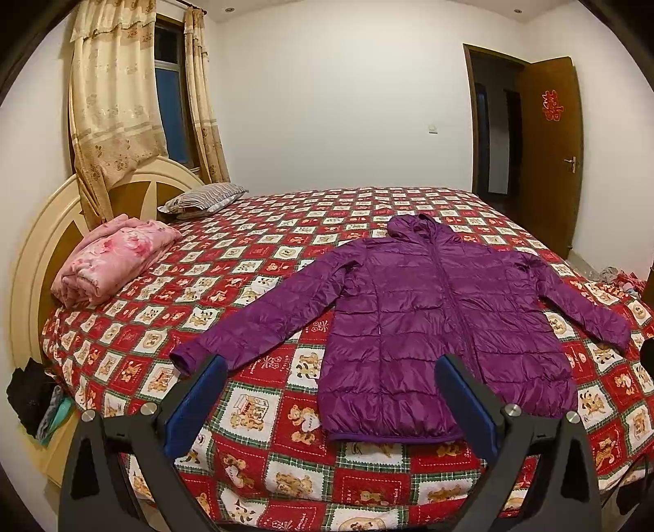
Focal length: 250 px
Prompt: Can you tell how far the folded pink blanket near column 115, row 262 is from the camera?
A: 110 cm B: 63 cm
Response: B

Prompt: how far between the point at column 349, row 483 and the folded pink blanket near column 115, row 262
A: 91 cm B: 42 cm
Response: A

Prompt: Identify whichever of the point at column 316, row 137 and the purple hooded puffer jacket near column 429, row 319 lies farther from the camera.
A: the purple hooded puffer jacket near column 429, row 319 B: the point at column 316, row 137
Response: B

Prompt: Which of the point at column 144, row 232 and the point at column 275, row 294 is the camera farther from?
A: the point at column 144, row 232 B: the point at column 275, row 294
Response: A

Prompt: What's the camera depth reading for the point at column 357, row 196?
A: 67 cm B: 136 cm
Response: B

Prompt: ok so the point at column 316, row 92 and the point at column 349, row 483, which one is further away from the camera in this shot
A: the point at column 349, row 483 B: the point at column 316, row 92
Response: B

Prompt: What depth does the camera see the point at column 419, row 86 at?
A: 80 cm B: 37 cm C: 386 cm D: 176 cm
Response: D

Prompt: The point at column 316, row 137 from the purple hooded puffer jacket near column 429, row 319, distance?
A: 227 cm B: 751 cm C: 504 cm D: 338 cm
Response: A

